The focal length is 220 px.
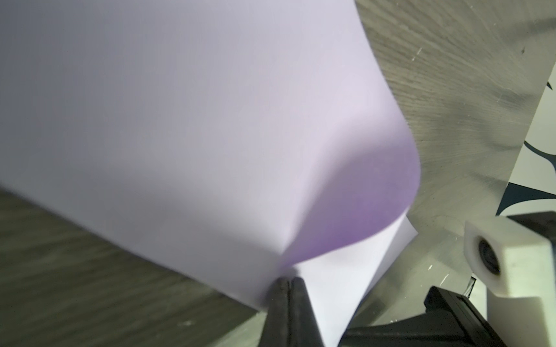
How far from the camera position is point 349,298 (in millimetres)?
144

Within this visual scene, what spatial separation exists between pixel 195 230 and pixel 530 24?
0.366m

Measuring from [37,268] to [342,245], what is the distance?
11.4cm

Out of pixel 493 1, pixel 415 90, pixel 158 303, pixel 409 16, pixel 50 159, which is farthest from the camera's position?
pixel 493 1

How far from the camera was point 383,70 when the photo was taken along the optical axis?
95 millimetres

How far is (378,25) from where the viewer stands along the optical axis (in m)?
0.085

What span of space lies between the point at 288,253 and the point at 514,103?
38.4cm

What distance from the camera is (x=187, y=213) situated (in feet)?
0.211

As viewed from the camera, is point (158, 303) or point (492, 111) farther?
point (492, 111)

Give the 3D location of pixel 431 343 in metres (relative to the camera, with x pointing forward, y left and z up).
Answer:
(0.126, -0.090, -0.093)

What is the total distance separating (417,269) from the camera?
0.724 ft

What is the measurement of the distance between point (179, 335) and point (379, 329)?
123mm

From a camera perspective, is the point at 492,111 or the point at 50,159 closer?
the point at 50,159

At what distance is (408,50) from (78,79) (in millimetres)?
124

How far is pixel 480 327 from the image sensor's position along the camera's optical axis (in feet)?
0.427

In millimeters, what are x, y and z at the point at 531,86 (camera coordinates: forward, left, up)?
(314, -392, 126)

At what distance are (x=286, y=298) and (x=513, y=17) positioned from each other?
282 mm

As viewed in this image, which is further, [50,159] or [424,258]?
[424,258]

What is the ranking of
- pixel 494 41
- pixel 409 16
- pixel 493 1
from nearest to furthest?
1. pixel 409 16
2. pixel 493 1
3. pixel 494 41

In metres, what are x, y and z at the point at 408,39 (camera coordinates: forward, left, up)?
(0.100, -0.062, 0.060)

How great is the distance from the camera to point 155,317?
0.069 meters

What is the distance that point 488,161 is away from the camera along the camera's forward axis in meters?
0.279

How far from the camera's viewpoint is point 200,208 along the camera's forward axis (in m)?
0.066
